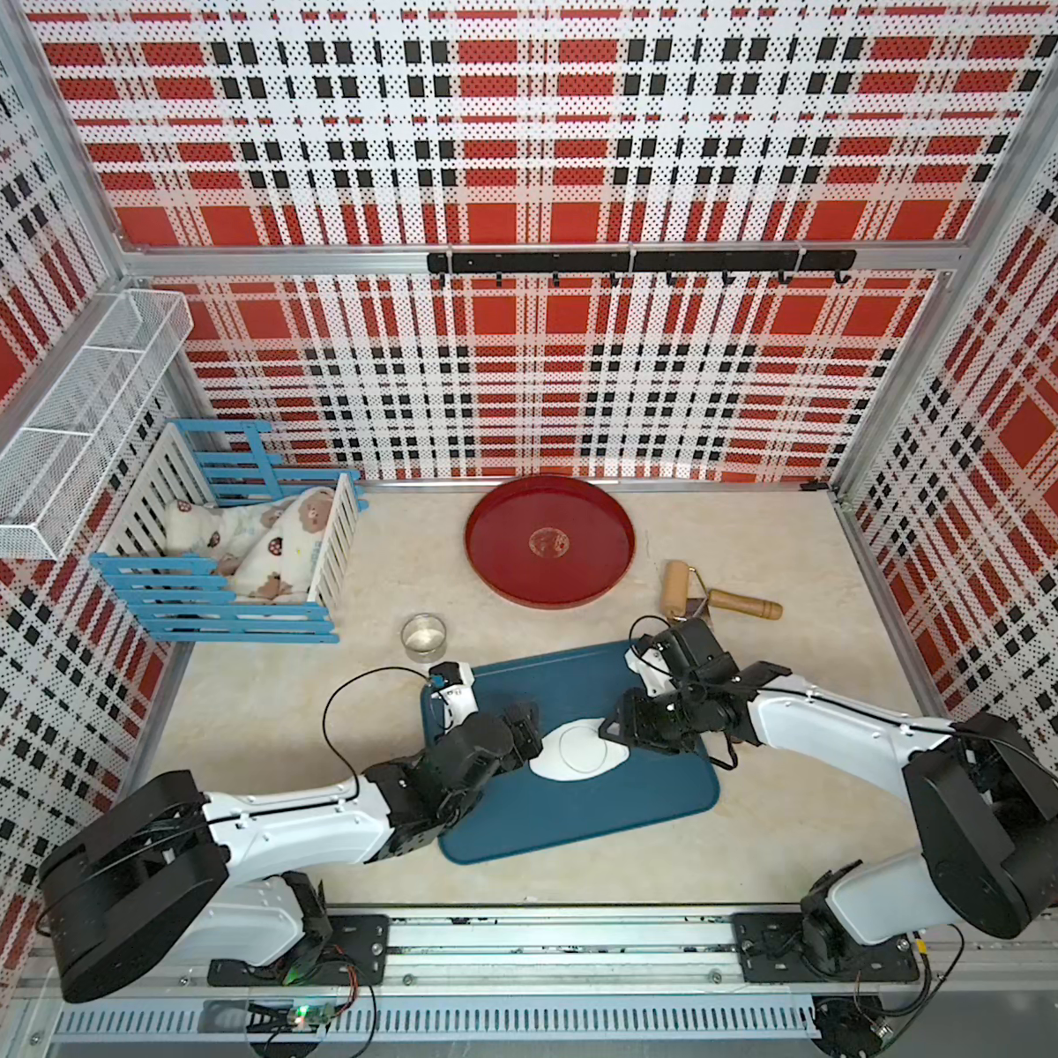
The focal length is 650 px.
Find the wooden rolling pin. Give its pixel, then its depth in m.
(685, 596), 1.052 m
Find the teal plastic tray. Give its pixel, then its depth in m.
(429, 698), 0.947 m
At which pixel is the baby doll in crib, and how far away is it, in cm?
(267, 549), 105.5 cm
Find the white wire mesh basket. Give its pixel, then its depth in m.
(34, 495), 0.705 m
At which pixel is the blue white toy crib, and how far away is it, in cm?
(203, 539), 105.9 cm
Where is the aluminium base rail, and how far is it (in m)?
(796, 972), 0.731 m
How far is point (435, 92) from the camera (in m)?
0.771
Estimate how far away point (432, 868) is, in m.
0.815
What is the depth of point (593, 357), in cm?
108.5
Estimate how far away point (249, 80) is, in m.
0.763
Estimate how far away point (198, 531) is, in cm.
104.9
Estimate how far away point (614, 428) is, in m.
1.214
